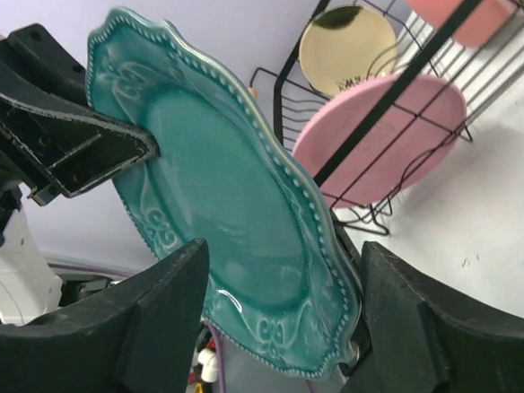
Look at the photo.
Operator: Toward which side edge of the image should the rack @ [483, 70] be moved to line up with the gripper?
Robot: left
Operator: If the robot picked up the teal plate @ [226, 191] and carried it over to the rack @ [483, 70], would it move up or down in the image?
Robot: up
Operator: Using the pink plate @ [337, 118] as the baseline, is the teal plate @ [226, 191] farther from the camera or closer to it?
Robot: closer
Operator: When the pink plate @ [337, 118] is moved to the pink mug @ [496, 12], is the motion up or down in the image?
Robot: up
